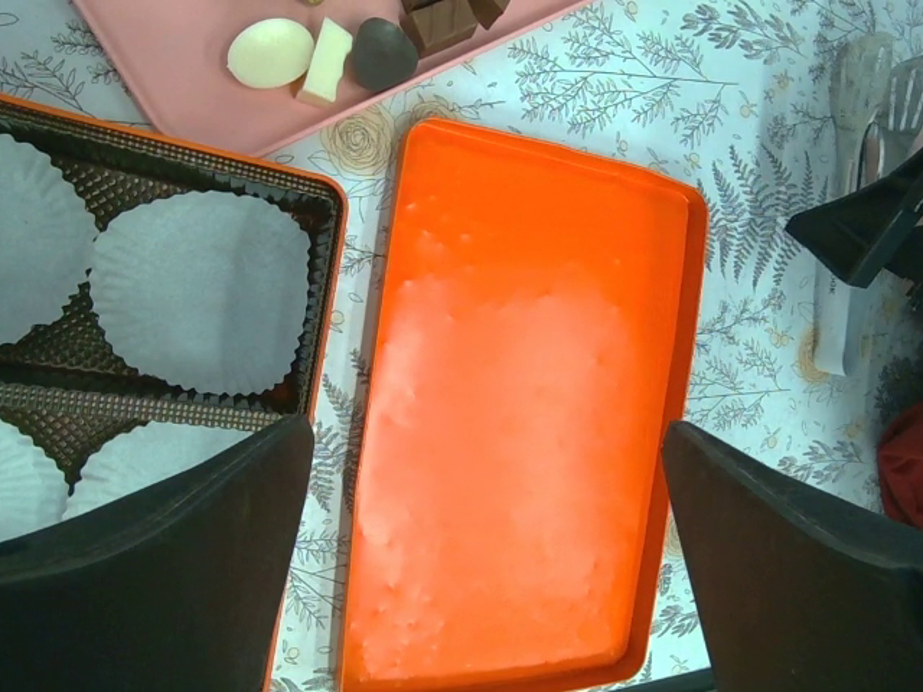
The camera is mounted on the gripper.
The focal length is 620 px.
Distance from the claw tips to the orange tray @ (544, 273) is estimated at 9.1 inches.
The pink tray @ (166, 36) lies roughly 9.9 inches from the fingertips.
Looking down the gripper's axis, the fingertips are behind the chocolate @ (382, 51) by 8.7 inches.
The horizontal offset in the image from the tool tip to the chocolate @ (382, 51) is 2.1 inches to the left.
